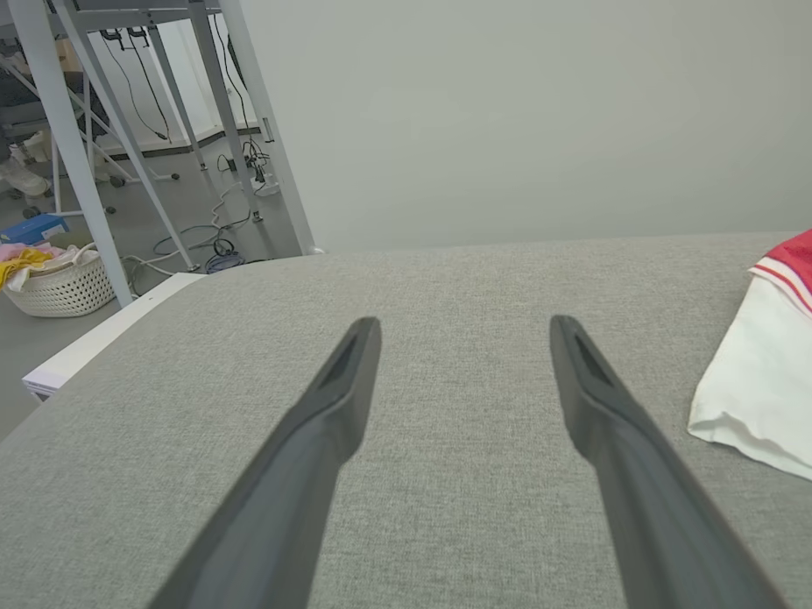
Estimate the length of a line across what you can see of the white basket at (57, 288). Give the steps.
Actual span ~ 13.4 cm
Edge pixels: (49, 270), (72, 317)
Apparent span = sqrt((72 - 49)**2 + (317 - 270)**2) = 52 px
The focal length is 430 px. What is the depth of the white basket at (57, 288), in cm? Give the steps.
Depth = focal length * actual span / apparent span = 430 * 13.4 / 52 = 110.8 cm
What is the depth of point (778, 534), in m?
0.164
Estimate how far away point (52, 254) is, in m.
1.198
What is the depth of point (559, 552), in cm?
17.2
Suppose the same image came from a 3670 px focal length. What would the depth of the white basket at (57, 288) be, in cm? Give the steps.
Depth = focal length * actual span / apparent span = 3670 * 13.4 / 52 = 945.7 cm
